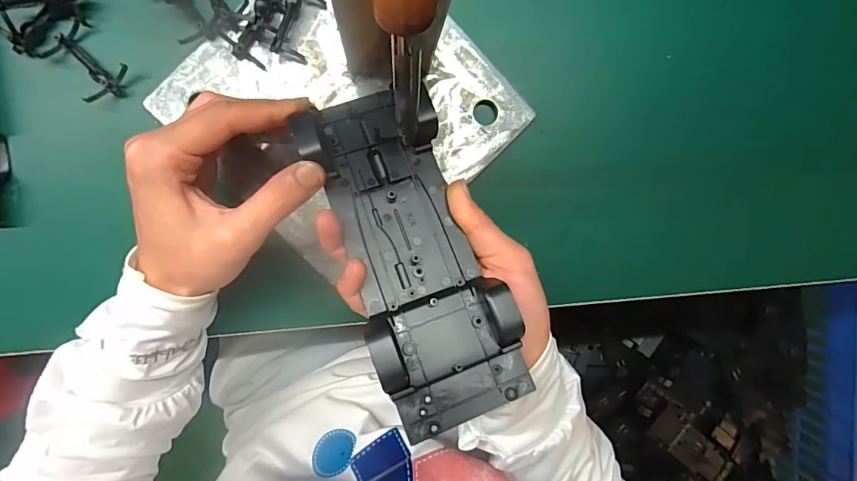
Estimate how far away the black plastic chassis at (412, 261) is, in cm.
23.6
